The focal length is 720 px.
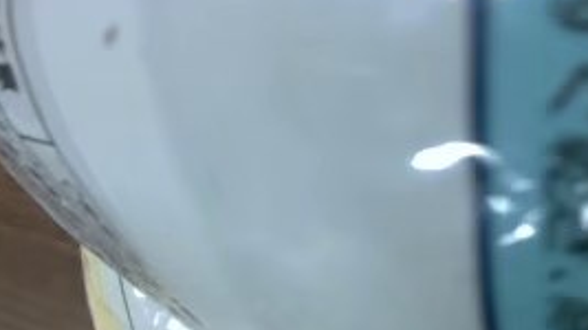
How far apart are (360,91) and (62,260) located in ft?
0.319

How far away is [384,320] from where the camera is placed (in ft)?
0.204

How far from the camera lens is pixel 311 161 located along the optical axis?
60 millimetres

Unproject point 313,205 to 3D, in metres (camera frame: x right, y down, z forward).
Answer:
(0.002, 0.004, 0.062)

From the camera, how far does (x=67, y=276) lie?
0.138 metres

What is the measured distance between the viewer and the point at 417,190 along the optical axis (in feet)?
0.181

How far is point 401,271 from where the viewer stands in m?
0.059

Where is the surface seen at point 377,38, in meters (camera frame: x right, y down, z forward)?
(0.006, -0.009, 0.054)

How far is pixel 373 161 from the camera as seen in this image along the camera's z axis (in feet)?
0.186

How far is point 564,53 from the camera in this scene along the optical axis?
47mm

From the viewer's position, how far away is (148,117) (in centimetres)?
6.9

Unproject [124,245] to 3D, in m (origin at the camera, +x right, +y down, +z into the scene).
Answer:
(-0.019, 0.009, 0.083)

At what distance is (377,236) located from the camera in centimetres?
5.9
